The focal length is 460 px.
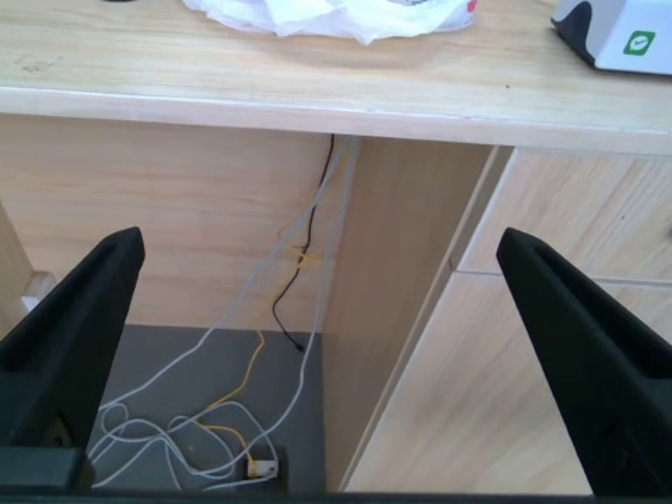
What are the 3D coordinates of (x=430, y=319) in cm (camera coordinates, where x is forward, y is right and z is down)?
(49.6, 9.7, 7.2)

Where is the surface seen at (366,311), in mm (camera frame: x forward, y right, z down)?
(755, 45, 98)

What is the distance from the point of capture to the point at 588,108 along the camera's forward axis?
0.358 m

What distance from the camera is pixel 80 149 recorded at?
85.9 centimetres

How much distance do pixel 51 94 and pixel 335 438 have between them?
2.785ft

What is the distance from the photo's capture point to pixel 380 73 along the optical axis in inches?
14.32

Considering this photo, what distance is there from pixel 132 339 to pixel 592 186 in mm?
1150

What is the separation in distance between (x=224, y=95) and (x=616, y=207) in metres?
0.332

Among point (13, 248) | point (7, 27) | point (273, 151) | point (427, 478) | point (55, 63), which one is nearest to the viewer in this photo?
point (55, 63)

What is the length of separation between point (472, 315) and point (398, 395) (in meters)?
0.165

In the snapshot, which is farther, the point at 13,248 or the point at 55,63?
the point at 13,248

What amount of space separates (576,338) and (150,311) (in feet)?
4.101

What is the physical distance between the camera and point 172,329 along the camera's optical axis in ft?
4.039

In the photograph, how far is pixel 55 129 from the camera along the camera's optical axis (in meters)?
0.829

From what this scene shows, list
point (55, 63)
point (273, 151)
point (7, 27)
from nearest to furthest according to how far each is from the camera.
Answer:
point (55, 63) → point (7, 27) → point (273, 151)

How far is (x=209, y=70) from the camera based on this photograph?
346 millimetres

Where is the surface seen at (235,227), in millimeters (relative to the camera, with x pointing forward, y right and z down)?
(1014, -227, -53)

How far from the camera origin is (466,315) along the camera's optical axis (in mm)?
500

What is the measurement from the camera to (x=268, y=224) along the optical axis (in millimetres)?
1011

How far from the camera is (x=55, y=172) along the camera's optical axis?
89.4 centimetres

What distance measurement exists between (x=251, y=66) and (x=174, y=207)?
677 millimetres

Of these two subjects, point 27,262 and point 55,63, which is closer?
point 55,63

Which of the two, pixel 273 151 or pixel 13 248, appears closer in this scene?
pixel 273 151
